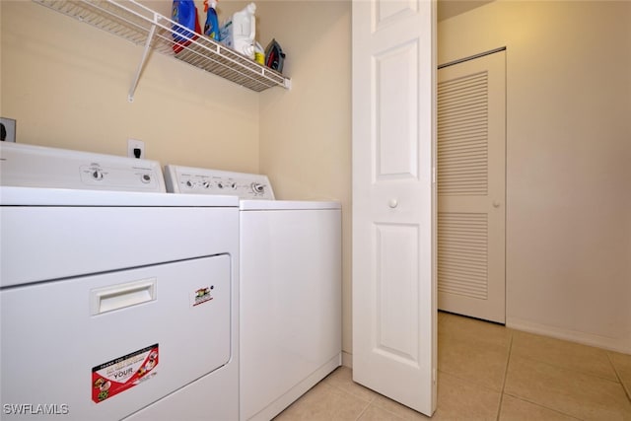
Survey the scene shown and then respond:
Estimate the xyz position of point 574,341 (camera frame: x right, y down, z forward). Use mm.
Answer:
(1675, 849, 1776)

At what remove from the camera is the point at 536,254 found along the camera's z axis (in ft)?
6.27

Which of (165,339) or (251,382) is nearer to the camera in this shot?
(165,339)

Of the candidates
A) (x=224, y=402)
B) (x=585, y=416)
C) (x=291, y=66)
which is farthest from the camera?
(x=291, y=66)

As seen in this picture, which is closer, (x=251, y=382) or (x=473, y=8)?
(x=251, y=382)

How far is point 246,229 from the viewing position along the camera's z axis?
1031 mm

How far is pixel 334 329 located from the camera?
1.50m

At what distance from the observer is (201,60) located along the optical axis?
5.01 ft

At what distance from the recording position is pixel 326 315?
4.72ft

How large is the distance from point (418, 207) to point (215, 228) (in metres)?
0.82

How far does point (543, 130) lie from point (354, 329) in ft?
6.10

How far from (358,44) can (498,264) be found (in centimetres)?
185

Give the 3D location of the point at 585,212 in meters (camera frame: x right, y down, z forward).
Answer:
(1.72, 0.01, 1.75)

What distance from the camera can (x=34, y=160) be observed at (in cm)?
96

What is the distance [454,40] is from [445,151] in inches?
35.0

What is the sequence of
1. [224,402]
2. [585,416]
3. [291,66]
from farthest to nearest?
[291,66]
[585,416]
[224,402]

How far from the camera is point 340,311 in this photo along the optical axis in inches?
60.9

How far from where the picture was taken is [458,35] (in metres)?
2.22

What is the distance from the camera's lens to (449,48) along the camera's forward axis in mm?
2266

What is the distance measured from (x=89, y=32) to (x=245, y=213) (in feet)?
3.61

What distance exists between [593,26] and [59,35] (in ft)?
9.47

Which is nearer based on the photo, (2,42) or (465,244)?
(2,42)

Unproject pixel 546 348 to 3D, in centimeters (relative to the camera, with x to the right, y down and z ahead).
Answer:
(144, 86, 171)
